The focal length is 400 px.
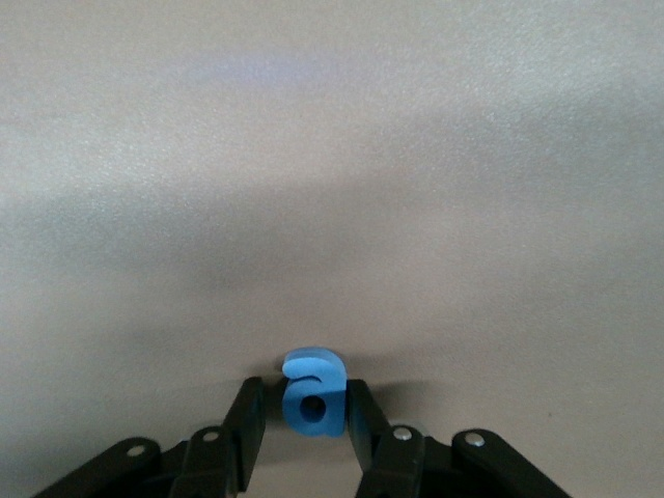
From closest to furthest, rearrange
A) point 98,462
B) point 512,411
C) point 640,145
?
point 98,462 → point 640,145 → point 512,411

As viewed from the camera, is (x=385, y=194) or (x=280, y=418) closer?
(x=385, y=194)

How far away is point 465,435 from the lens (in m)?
0.110

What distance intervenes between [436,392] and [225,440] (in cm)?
8.0

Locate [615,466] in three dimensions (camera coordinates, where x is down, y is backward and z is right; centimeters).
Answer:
(8.4, -15.5, 10.9)

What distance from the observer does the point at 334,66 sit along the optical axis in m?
0.129

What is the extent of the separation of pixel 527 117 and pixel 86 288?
6.65 inches

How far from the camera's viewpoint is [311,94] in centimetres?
13.2

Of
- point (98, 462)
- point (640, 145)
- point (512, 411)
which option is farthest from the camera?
point (512, 411)

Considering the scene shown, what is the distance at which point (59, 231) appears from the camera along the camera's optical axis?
148mm

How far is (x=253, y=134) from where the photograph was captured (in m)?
0.136

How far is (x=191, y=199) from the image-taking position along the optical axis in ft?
0.465

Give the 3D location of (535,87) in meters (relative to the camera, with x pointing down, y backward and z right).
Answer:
(-0.052, -0.127, 0.064)

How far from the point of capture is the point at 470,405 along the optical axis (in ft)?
0.501

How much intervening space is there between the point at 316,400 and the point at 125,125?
12.2 cm

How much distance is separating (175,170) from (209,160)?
0.013m

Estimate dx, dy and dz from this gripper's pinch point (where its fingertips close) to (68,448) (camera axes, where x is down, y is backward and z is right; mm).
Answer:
(24, -5, -102)

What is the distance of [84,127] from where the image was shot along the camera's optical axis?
0.138 m

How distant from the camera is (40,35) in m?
0.133

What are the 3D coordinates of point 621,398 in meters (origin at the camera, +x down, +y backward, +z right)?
(0.055, -0.149, 0.107)

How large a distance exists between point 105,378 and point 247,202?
9.4 cm

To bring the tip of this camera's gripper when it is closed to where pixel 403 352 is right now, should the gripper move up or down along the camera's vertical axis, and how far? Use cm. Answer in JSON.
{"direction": "up", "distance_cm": 2.2}

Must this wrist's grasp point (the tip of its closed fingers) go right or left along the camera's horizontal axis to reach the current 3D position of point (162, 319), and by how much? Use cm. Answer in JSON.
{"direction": "left", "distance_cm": 5.5}

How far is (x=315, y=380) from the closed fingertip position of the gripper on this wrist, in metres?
0.022

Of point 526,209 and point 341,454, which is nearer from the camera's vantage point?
point 526,209

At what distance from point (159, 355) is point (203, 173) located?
7.4cm
